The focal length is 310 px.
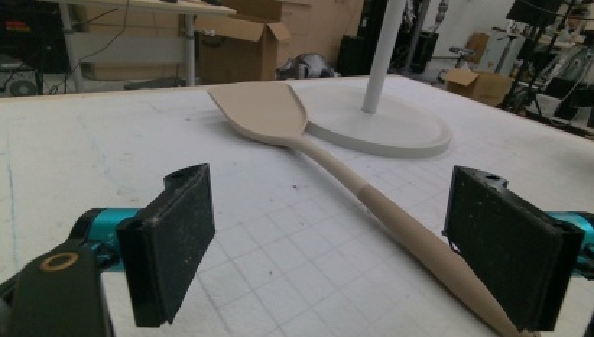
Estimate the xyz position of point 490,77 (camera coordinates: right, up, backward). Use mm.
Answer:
(1568, 737, -2509)

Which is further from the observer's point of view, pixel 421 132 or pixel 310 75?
pixel 310 75

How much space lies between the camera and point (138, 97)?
367 mm

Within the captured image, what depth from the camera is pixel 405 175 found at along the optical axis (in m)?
0.292

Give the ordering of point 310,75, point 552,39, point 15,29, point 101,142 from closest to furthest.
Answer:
1. point 101,142
2. point 15,29
3. point 310,75
4. point 552,39

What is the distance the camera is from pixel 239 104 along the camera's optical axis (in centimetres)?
33.1

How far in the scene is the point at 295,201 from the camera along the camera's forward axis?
0.766 ft

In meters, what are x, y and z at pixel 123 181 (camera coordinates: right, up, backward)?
(-0.125, -0.009, -0.225)

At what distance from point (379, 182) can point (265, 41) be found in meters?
2.096

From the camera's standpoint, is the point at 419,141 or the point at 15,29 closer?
the point at 419,141

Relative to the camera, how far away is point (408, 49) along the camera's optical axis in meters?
3.426

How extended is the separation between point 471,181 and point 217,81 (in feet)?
8.155

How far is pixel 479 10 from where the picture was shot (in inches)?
131.48

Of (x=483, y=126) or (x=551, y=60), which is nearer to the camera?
(x=483, y=126)

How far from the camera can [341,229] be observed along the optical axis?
8.42 inches

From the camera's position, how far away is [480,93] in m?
2.545

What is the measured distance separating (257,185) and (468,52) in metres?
3.800

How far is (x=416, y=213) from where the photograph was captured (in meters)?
0.242

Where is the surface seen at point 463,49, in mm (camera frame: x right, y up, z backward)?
(1777, 1267, -3316)

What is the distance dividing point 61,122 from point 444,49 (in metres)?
4.076

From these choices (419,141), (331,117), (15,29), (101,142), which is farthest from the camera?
(15,29)

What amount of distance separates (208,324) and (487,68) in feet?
12.943

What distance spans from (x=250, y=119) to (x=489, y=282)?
26.9cm
